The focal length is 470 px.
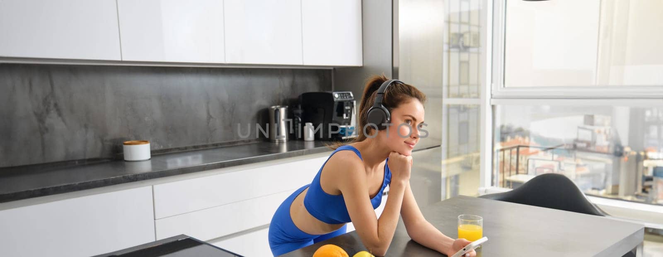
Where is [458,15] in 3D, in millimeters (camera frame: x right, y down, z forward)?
(1001, -890, 3682)

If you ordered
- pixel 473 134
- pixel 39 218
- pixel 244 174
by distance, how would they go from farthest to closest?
pixel 473 134
pixel 244 174
pixel 39 218

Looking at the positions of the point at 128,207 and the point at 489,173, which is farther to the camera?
the point at 489,173

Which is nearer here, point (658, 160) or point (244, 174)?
point (244, 174)

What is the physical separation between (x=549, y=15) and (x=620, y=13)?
0.45m

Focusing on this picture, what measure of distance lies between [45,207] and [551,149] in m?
3.15

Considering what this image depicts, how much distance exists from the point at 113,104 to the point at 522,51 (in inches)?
111

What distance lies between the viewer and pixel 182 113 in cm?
286

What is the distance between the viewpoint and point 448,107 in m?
3.77

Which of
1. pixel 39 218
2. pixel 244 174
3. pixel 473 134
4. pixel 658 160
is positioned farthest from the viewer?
pixel 473 134

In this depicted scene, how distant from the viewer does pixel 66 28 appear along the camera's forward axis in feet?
6.84

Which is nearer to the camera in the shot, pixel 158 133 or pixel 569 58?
pixel 158 133

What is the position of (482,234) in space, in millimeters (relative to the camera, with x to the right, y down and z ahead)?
(423, 297, 1312)

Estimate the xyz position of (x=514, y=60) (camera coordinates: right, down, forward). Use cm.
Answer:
(139, -52, 356)

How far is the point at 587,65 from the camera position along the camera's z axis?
3158 mm

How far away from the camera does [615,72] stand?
3.03 m

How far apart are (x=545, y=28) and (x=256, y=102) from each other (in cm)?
212

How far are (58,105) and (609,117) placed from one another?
3.28m

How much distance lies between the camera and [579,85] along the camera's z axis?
10.5ft

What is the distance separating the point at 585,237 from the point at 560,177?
0.97 meters

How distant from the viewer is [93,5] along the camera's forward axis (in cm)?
216

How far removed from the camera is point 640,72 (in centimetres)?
292

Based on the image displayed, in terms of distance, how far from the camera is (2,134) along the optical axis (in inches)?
87.0
